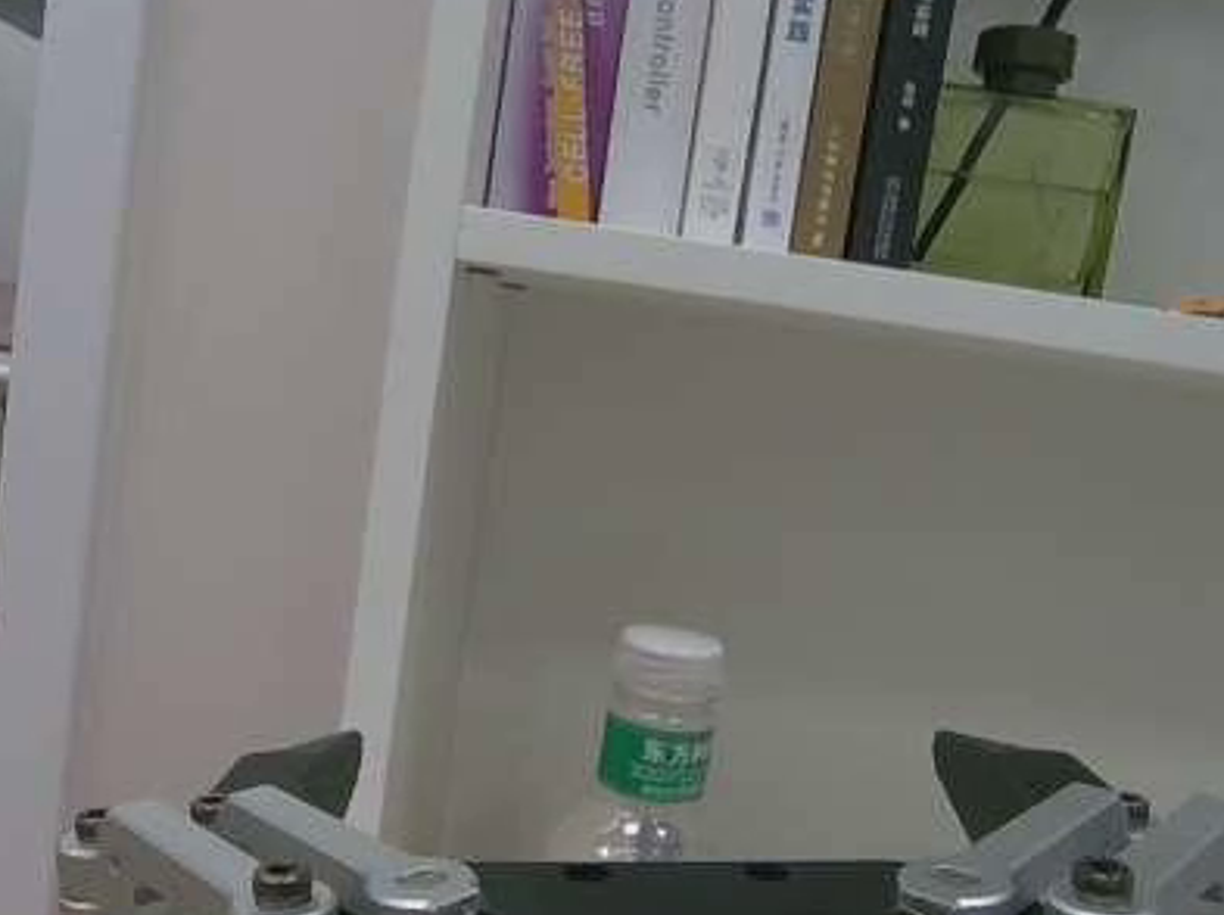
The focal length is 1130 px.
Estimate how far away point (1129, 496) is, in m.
0.565
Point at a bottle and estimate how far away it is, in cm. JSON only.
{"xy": [655, 754], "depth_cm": 38.2}
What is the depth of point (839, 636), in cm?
57.5
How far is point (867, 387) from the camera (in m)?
0.563
